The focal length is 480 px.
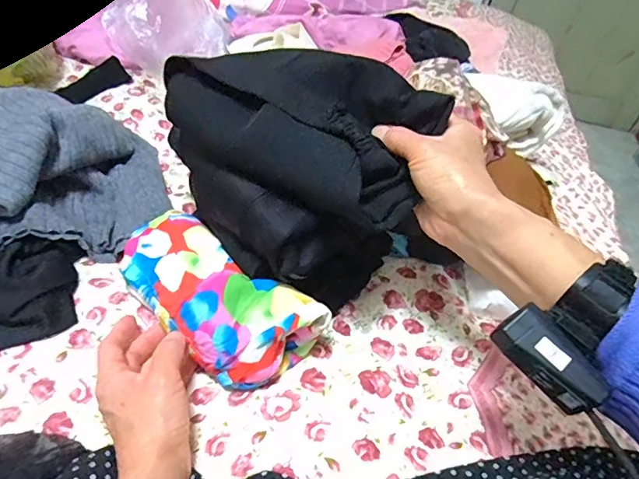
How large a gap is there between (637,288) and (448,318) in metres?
0.204

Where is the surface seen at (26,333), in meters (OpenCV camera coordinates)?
(-0.258, 0.083, 0.420)

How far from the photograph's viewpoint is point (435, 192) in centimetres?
34.7

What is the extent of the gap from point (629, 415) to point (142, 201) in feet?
1.614

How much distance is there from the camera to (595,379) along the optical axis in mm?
290

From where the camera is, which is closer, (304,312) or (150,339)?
(304,312)

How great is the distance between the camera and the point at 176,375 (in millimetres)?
364

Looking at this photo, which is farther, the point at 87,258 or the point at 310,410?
the point at 87,258

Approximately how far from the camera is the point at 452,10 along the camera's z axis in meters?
1.285

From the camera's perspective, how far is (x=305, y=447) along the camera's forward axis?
36.9cm

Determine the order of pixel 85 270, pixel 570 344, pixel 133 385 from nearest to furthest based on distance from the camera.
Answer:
pixel 570 344
pixel 133 385
pixel 85 270

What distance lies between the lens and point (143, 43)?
66.6 cm

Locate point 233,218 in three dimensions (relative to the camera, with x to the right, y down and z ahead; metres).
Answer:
(-0.077, -0.018, 0.424)

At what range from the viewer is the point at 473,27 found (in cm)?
119.4

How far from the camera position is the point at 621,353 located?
0.285 m

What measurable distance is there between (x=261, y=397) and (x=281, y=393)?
1.7cm

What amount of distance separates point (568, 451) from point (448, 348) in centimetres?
12.6

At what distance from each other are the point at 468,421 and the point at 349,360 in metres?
0.114

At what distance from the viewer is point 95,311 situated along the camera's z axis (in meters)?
0.452

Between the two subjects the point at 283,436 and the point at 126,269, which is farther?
the point at 126,269

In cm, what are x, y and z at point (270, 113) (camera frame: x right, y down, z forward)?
(-4.0, -10.2, 38.6)

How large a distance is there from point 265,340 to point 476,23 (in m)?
1.130

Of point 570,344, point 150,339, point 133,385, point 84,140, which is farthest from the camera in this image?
point 84,140
